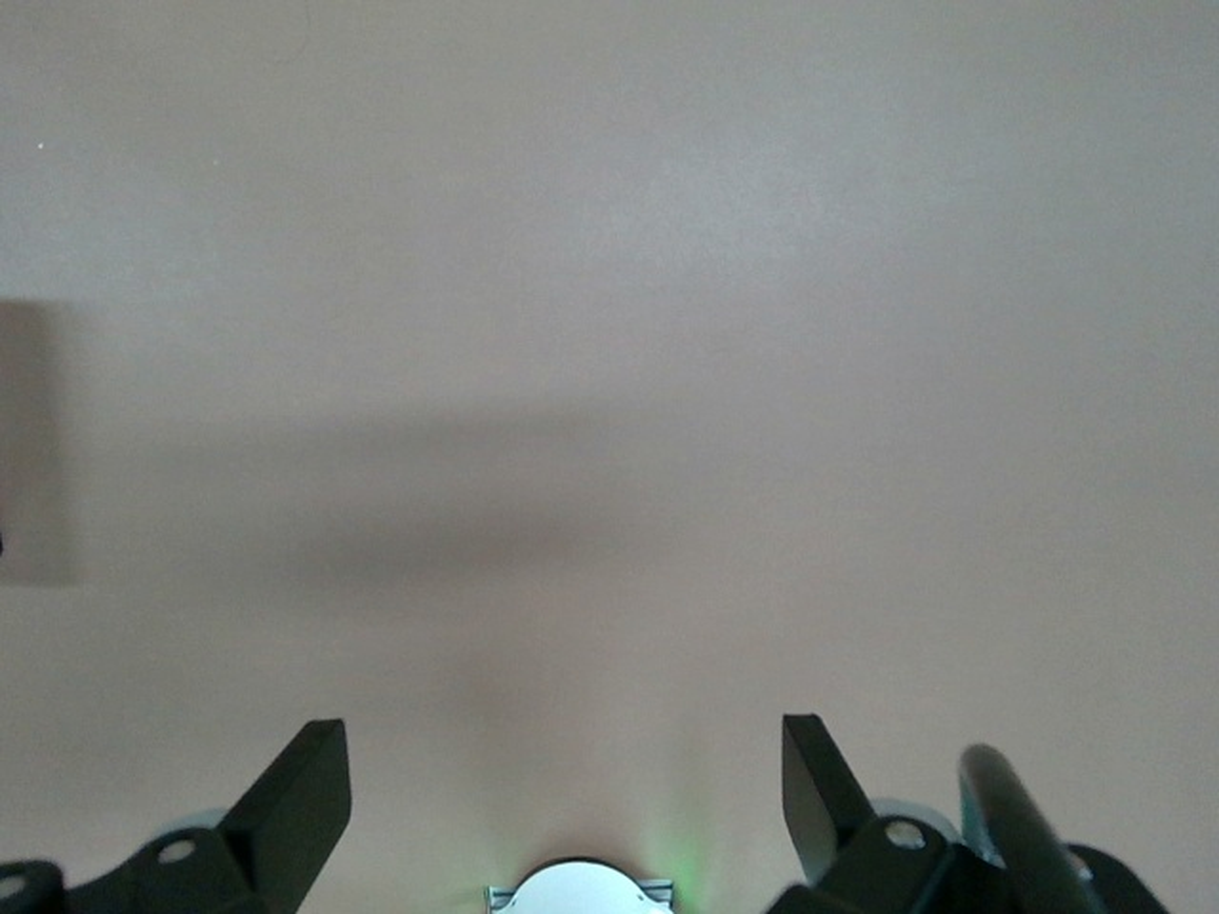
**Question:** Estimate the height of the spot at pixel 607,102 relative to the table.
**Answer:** 0.0 inches.

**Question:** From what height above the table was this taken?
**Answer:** 24.7 inches.

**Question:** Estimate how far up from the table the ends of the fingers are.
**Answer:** 18.9 inches.

